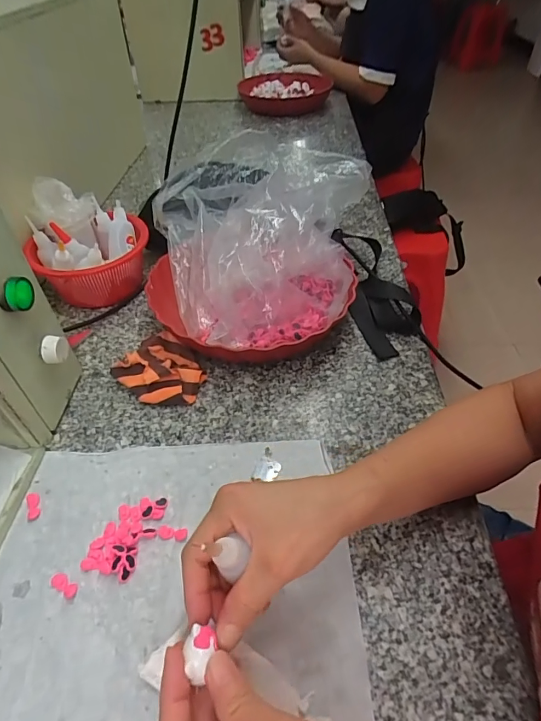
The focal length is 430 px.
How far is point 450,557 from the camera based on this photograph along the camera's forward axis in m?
0.334

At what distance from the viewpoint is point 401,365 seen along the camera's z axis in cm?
47.9

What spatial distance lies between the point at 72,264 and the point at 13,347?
17.9 cm

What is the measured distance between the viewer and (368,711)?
0.888 ft

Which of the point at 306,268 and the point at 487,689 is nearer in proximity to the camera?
the point at 487,689

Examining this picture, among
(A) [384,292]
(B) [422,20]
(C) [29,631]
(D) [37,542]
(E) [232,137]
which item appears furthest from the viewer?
(B) [422,20]

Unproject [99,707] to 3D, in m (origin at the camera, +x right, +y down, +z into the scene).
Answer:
(-0.109, 0.221, 0.273)

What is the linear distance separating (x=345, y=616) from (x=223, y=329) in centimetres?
27.6

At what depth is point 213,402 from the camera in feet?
1.472

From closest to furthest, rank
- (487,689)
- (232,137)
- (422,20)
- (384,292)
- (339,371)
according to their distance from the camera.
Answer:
(487,689), (339,371), (384,292), (232,137), (422,20)

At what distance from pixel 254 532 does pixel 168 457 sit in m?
0.176

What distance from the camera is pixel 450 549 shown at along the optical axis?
0.339 meters

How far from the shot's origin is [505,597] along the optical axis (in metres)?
0.314

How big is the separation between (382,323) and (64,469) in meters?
0.379

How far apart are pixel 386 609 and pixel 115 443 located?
274 millimetres

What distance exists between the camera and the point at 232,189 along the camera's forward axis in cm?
56.0

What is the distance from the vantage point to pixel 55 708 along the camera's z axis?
0.893ft

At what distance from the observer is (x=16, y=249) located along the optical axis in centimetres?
36.4

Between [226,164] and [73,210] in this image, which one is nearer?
[73,210]

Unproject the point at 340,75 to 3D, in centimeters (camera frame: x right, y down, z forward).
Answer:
(18.8, -76.8, 115.5)

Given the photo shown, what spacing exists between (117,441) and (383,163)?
132.9 cm

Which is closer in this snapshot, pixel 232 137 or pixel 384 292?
pixel 384 292

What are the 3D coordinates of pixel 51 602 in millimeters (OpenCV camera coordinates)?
(-163, 179, 319)
